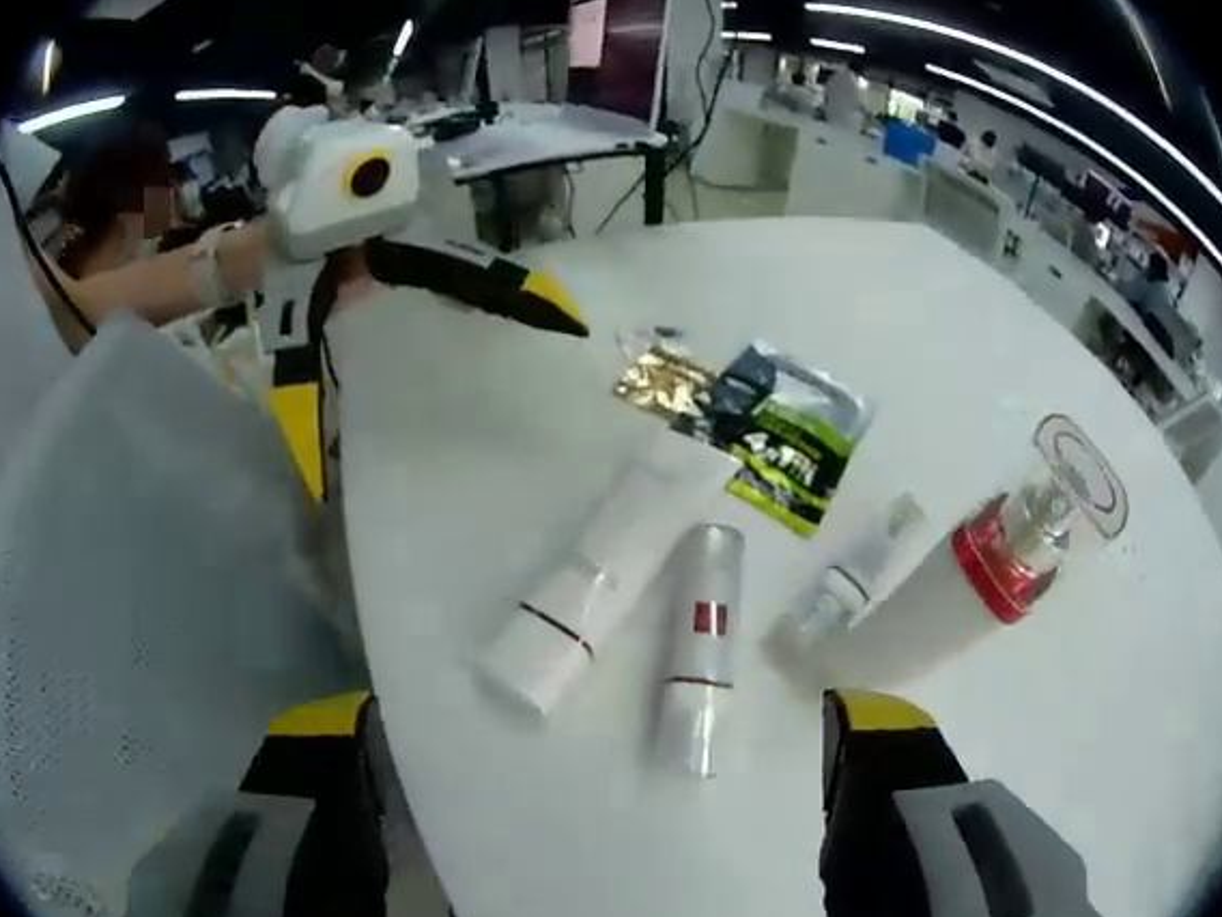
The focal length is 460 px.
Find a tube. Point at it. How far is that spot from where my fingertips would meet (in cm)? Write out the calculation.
Where the fingertips would meet: at (643, 685), depth ~ 12.8 cm
Tube: at (558, 627), depth ~ 19.4 cm
Ahead = object depth - fingertip depth = 19.4 - 12.8 = 6.6 cm
Right of the fingertips ~ -3.2 cm
Down from the fingertips ~ 0.1 cm
Straight-line distance = sqrt(ahead**2 + right**2 + down**2) = sqrt(6.6**2 + (-3.2)**2 + 0.1**2) = 7.3 cm
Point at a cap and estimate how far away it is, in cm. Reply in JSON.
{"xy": [691, 707], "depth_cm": 17.4}
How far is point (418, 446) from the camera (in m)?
0.30
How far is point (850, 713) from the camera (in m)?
0.09
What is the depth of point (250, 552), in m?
0.20
